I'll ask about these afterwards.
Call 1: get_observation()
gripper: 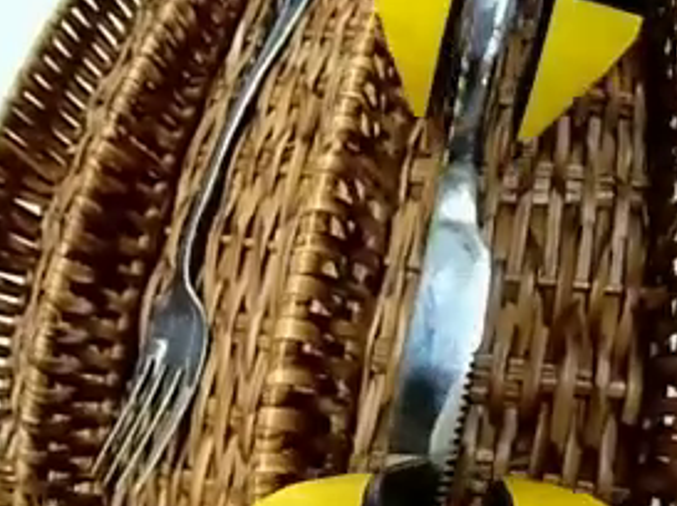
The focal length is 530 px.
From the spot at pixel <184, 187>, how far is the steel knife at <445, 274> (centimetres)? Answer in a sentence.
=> That's roughly 10.2 cm.
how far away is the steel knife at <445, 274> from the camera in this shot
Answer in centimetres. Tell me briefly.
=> Depth: 13.5 cm.
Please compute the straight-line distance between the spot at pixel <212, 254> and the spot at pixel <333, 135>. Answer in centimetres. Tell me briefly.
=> Just about 7.3 cm.
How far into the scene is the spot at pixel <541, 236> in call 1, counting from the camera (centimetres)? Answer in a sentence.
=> It's roughly 13.6 cm from the lens.
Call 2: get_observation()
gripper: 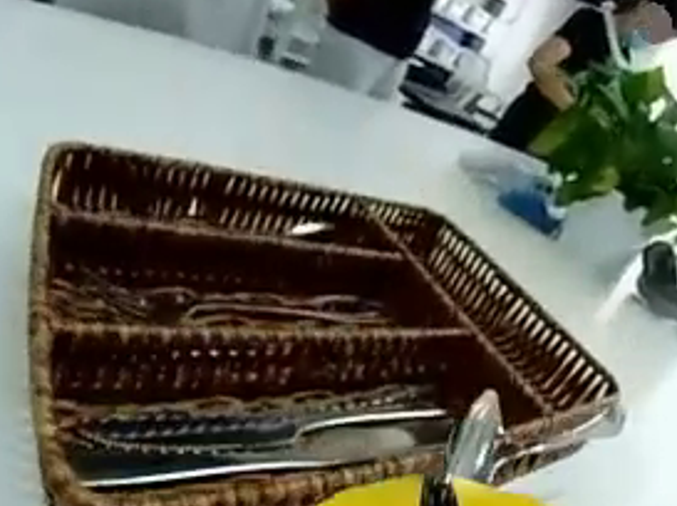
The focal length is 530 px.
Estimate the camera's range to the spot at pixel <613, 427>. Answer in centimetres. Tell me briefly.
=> Roughly 33.7 cm from the viewpoint.
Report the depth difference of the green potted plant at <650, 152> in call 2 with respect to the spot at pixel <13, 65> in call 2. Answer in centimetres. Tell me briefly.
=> Estimated 12.3 cm.
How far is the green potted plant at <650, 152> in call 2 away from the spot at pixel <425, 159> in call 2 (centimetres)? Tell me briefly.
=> About 39.8 cm.
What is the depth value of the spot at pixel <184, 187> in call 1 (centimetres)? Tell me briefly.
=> Estimated at 18.4 cm.
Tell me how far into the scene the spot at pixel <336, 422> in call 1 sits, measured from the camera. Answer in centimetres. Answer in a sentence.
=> Its depth is about 13.0 cm.
